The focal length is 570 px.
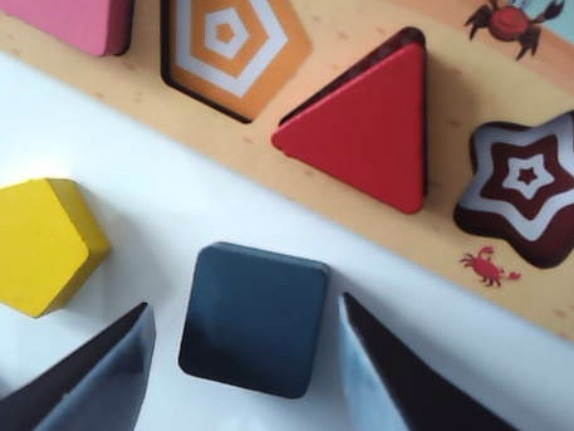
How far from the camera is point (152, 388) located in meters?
0.16

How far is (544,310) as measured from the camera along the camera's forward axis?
13.4cm

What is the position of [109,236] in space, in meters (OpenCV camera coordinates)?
(-0.047, 0.006, 0.151)

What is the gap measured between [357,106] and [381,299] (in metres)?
0.05

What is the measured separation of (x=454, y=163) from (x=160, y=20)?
0.07m

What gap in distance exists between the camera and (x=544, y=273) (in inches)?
5.16

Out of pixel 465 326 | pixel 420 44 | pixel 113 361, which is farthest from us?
pixel 465 326

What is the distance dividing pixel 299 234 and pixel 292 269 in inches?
0.53

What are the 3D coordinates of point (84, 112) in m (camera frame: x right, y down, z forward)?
(-0.052, -0.026, 0.146)

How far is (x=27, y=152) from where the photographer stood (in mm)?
150

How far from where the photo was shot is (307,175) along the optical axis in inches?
5.37

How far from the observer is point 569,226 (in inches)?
5.01

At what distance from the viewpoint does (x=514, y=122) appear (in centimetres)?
12.0

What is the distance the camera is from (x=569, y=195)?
0.13m

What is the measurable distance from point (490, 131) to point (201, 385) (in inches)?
3.86

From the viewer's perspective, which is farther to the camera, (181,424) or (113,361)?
(181,424)

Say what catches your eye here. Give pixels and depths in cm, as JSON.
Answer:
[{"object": "cube", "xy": [254, 319], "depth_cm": 13.5}]

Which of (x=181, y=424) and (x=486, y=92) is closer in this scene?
(x=486, y=92)
